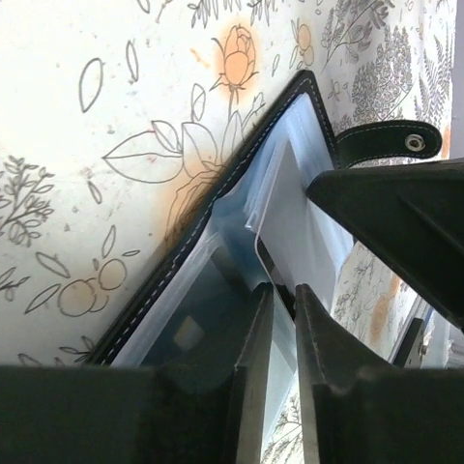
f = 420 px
<question>From the camera's view, does putting your hand on the left side of the matt floral-print covering at (70, 111) and pushing move the matt floral-print covering at (70, 111) toward the shiny metal snap at (415, 142)?
A) yes
B) no</question>
<answer>A)</answer>
<question>Compared with the matt floral-print covering at (70, 111), which side edge of the frame is the shiny metal snap at (415, 142) closer to, left or right?
A) right
B) left</question>
<answer>A)</answer>
<question>If I tell someone to run a cable straight from the camera to one object, which needs more cable, the matt floral-print covering at (70, 111) or the shiny metal snap at (415, 142)?
A) the shiny metal snap
B) the matt floral-print covering</question>
<answer>A)</answer>
<question>Moving the shiny metal snap at (415, 142) and the matt floral-print covering at (70, 111) only sideways so that one eclipses the other as seen from the camera, which does the eclipsing, the matt floral-print covering at (70, 111) or the shiny metal snap at (415, 142)?
A) the matt floral-print covering
B) the shiny metal snap</question>
<answer>A)</answer>
